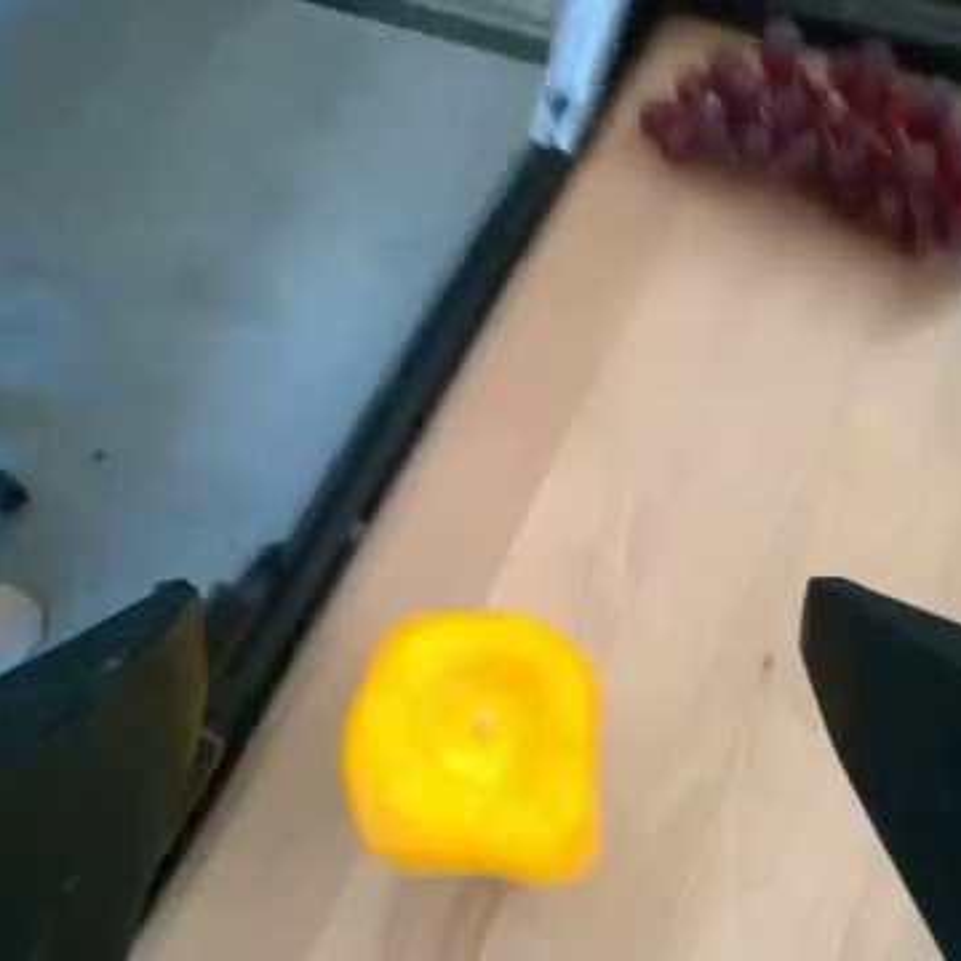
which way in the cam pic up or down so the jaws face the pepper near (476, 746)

Down

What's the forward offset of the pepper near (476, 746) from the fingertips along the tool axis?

Approximately 3.3 inches

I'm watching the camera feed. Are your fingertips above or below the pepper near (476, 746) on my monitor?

Above

